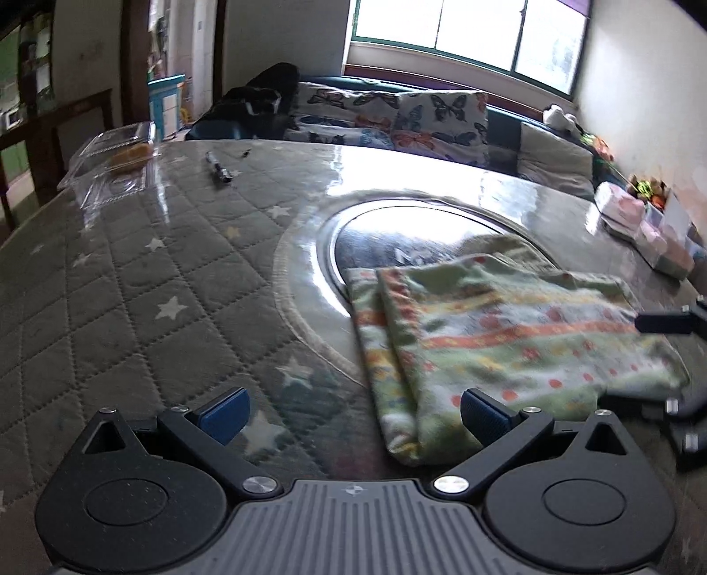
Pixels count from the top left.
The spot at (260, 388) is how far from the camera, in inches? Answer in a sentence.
The spot at (260, 388) sits 6.8 in from the camera.
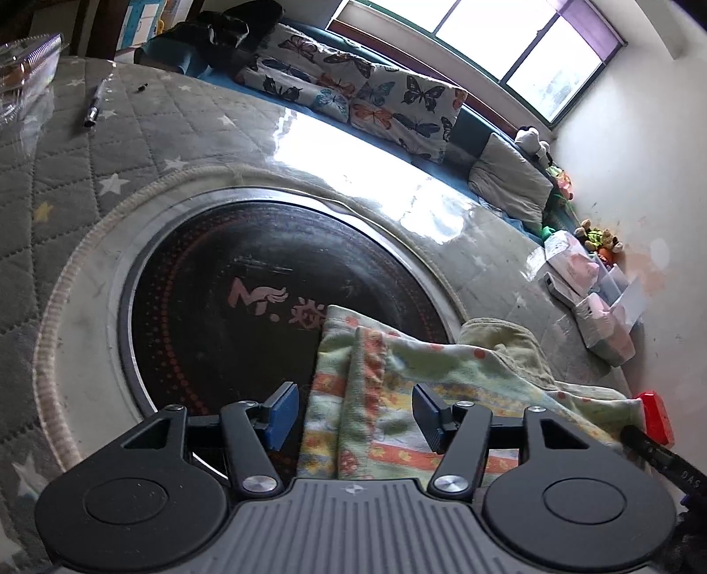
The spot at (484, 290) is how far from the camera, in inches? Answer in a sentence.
The spot at (484, 290) sits 13.1 in from the camera.
